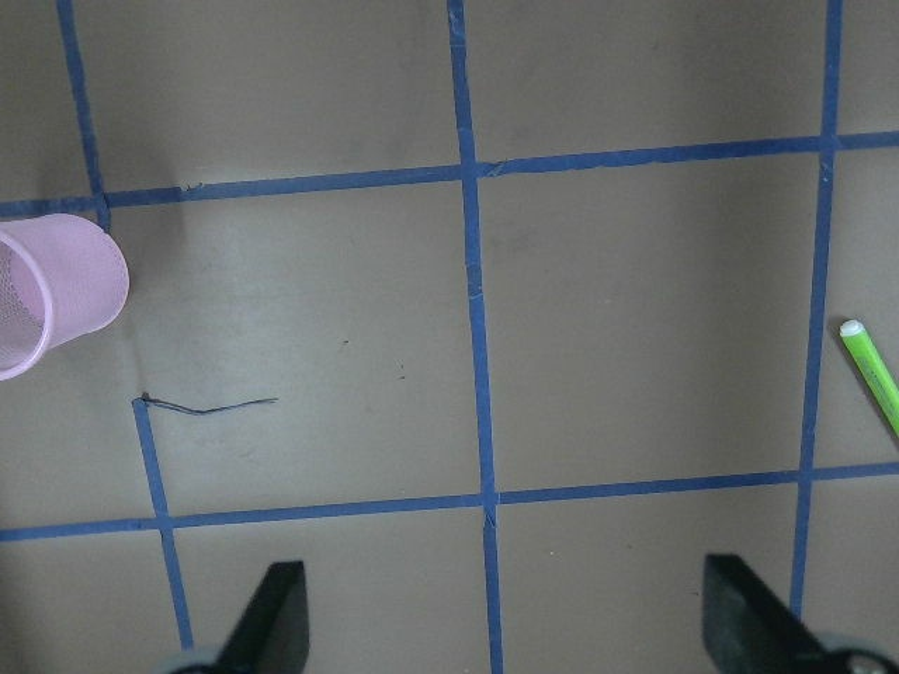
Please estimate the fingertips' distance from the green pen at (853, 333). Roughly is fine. 40 centimetres
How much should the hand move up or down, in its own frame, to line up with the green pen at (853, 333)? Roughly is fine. up: 3 centimetres
